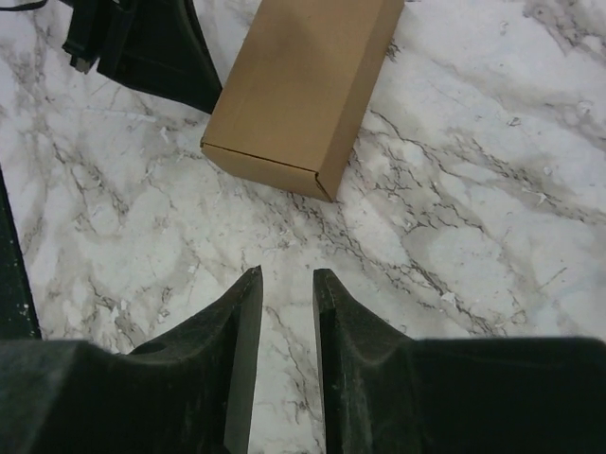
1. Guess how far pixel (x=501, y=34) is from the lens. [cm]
28.0 cm.
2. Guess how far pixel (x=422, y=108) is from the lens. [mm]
282 mm.
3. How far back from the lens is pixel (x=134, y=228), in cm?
32.2 cm.
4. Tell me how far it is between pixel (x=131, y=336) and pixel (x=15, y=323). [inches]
4.9 in.
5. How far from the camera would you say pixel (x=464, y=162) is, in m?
0.265 m.
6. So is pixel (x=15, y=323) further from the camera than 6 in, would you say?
Yes.
